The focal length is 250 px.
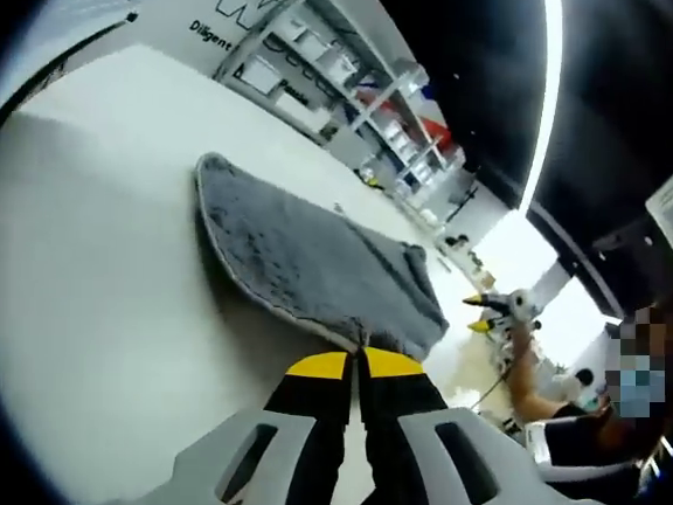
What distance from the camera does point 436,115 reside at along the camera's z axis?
13.270 feet

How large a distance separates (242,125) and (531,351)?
3.135ft

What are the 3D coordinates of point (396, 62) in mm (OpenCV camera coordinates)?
(746, -2482, 2476)

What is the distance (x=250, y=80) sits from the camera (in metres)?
1.807

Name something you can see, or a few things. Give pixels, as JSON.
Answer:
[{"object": "white desk", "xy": [103, 277]}]

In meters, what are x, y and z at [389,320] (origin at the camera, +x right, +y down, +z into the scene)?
(0.071, 0.093, 0.321)

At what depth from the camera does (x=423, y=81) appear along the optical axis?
2.510 meters

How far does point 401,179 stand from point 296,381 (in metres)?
4.102

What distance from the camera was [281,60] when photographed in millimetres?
2063

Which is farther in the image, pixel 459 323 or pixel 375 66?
pixel 375 66

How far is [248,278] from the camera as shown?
0.178 m

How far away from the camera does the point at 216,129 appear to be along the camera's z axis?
1.281 feet

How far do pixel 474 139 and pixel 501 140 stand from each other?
87.4 centimetres

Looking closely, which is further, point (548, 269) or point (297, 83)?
point (548, 269)

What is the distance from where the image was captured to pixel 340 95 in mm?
2726

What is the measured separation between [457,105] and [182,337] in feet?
15.705

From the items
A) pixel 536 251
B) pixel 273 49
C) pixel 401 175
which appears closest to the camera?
pixel 273 49

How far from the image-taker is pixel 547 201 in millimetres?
3582
